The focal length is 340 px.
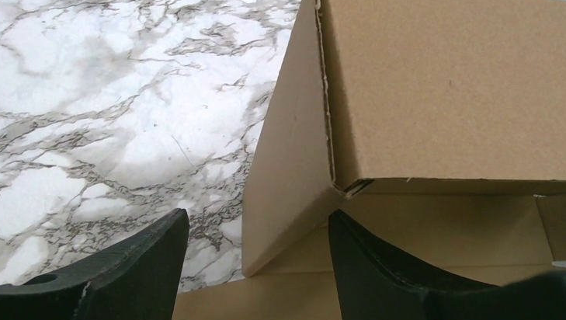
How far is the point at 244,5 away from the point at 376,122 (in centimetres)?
32.1

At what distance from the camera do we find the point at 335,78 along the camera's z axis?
0.076 meters

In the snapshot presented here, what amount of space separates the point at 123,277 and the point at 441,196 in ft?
0.863

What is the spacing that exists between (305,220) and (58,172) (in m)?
0.207

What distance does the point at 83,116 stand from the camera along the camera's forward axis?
0.252 m

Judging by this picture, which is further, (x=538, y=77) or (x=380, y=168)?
(x=538, y=77)

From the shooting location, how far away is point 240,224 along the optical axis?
239 mm

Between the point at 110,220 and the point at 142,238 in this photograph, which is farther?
the point at 110,220

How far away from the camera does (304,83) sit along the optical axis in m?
0.092

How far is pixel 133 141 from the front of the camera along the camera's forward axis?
0.825 feet

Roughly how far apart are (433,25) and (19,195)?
25.6cm

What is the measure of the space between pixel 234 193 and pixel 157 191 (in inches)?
2.19

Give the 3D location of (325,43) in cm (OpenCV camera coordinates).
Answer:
(1.0, -2.8, 8.2)

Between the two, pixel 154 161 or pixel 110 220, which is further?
pixel 154 161

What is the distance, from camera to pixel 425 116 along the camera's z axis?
0.072m

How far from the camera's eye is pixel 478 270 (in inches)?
10.08

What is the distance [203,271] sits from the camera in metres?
0.219

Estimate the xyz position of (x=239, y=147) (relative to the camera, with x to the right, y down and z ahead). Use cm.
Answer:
(-3.5, -1.0, 26.9)

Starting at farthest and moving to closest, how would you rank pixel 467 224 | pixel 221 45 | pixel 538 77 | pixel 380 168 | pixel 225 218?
pixel 221 45
pixel 467 224
pixel 225 218
pixel 538 77
pixel 380 168

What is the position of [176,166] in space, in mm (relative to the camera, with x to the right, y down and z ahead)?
(-80, 5, 250)

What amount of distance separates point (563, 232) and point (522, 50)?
269mm

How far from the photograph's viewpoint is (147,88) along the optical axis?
0.907 feet

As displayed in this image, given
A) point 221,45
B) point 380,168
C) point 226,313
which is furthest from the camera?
point 221,45
